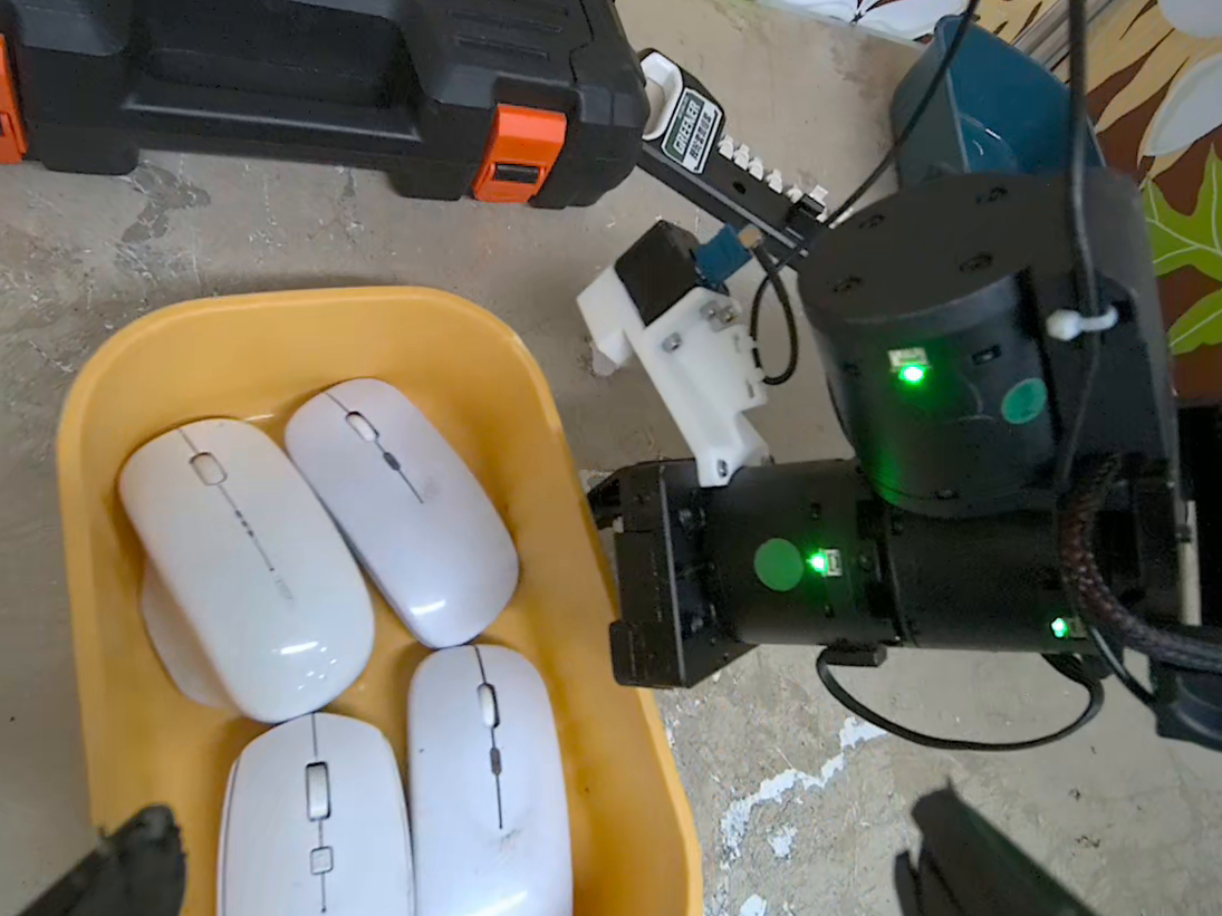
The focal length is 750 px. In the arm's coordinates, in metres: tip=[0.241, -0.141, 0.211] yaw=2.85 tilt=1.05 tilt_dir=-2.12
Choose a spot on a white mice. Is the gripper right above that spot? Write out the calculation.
White mice: pixel (483, 752)
Going straight down, the gripper lands at: (353, 869)
Gap right in the image ≈ 0.038 m
Gap up in the image ≈ 0.032 m
Image right, in the arm's axes = (cos(yaw), sin(yaw)) = (cos(2.85), sin(2.85)) = (-0.958, 0.287)
Image up, in the arm's axes = (-sin(yaw), cos(yaw)) = (-0.287, -0.958)
Move = gap right · image right + gap up · image up = 0.038 · (-0.958, 0.287) + 0.032 · (-0.287, -0.958) = (-0.046, -0.020) m
Goal = tip + move = (0.241, -0.141) + (-0.046, -0.020) = (0.195, -0.161) m
Distance to move = √((-0.046)² + (-0.020)²) = 0.050 m
Lined up (within 0.02 m)? 0.050 ≥ 0.02, so no
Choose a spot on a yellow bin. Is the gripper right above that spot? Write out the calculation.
Yellow bin: pixel (223, 357)
Going straight down, the gripper lands at: (353, 869)
Gap right in the image ≈ -0.065 m
Gap up in the image ≈ 0.152 m
Image right, in the arm's axes = (cos(yaw), sin(yaw)) = (cos(2.85), sin(2.85)) = (-0.958, 0.287)
Image up, in the arm's axes = (-sin(yaw), cos(yaw)) = (-0.287, -0.958)
Move = gap right · image right + gap up · image up = -0.065 · (-0.958, 0.287) + 0.152 · (-0.287, -0.958) = (0.019, -0.164) m
Goal = tip + move = (0.241, -0.141) + (0.019, -0.164) = (0.260, -0.305) m
Distance to move = √(0.019² + (-0.164)²) = 0.165 m
Lined up (within 0.02 m)? 0.165 ≥ 0.02, so no
